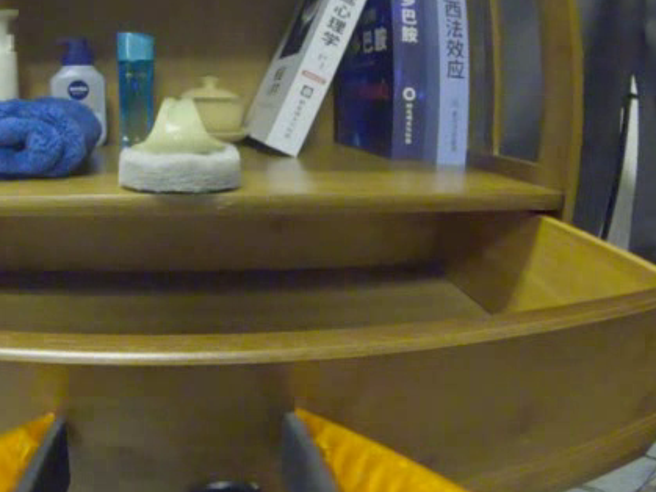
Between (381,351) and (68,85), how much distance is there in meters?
0.490

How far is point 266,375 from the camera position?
14.3cm

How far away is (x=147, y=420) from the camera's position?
0.451 ft

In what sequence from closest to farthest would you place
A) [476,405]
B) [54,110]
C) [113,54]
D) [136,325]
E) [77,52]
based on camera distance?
[476,405] → [54,110] → [136,325] → [77,52] → [113,54]

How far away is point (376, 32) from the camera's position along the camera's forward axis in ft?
1.598

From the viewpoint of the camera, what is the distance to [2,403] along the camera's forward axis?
0.406 ft

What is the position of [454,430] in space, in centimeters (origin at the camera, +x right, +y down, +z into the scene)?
(5.0, 7.5, 17.3)

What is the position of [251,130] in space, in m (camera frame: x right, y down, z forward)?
(-0.080, -0.143, 0.542)

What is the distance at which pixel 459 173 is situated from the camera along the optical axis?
0.436m

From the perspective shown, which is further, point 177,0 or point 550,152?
point 177,0

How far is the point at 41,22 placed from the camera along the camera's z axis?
0.500m

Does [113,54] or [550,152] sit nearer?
[550,152]

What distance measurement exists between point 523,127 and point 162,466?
846 mm

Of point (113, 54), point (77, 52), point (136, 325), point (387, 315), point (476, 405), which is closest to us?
point (476, 405)

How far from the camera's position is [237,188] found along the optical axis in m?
0.309

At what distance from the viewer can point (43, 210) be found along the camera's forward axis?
0.255m

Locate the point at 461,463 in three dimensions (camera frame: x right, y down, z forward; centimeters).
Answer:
(5.8, 9.5, 18.1)

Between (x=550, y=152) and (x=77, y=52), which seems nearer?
(x=550, y=152)

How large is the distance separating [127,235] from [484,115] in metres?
0.353

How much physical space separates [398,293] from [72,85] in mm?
411

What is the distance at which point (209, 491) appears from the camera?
0.468ft

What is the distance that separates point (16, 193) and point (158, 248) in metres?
0.184

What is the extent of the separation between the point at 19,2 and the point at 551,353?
669 millimetres
